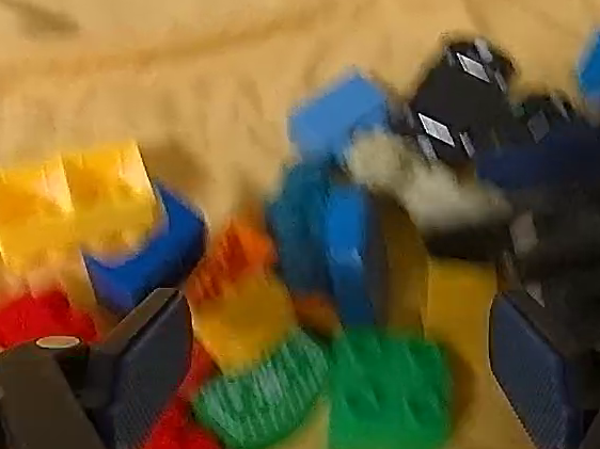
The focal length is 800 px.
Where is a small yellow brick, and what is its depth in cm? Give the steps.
Location: (241, 324)
Opposite edges: (228, 289), (265, 357)
Apparent size = sqrt((265 - 228)^2 + (357 - 289)^2) = 77 px
Actual size ≈ 2.0 cm
Depth = focal length * actual size / apparent size = 800 * 2.0 / 77 = 20.8 cm
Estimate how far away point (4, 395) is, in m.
0.08
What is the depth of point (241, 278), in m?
0.20
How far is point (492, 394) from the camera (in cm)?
20.4
